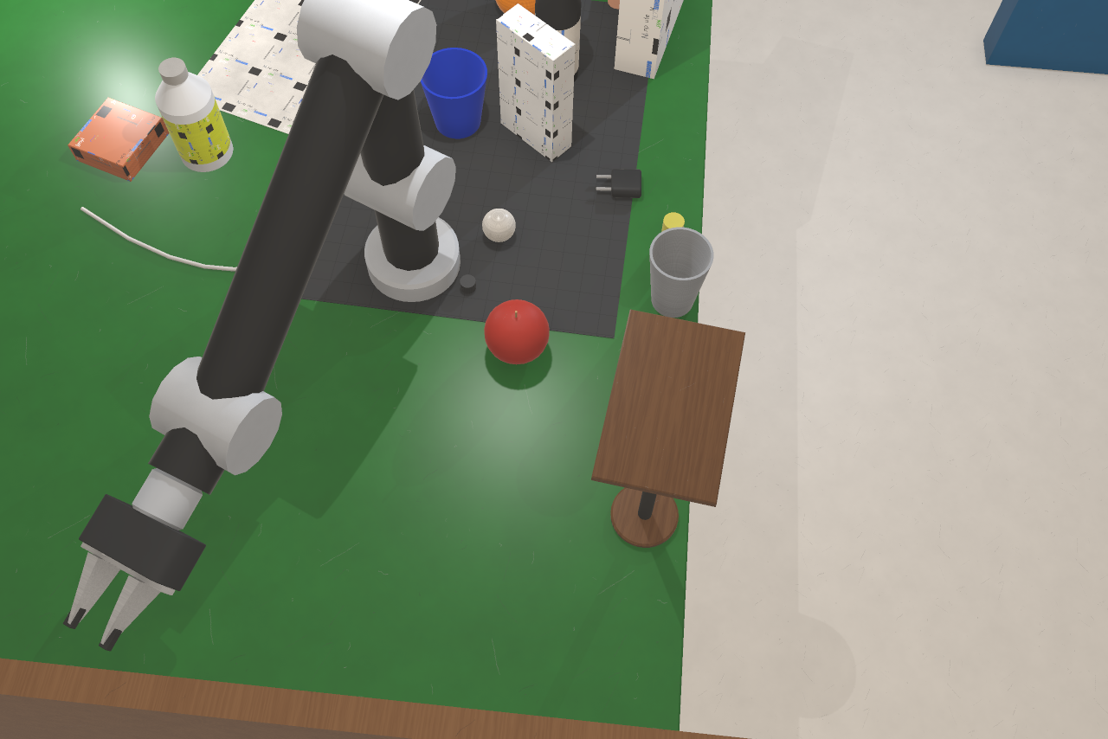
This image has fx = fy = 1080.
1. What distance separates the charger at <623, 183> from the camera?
About 4.4 feet from the camera.
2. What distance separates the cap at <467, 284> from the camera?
About 4.1 feet from the camera.
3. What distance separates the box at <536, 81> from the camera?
About 4.1 feet from the camera.
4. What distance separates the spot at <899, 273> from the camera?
About 7.1 feet from the camera.
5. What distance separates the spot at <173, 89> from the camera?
About 4.1 feet from the camera.
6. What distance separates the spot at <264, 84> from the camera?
About 4.7 feet from the camera.
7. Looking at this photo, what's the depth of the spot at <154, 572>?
It's roughly 3.2 feet from the lens.
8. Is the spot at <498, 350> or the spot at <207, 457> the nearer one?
That's the spot at <207, 457>.
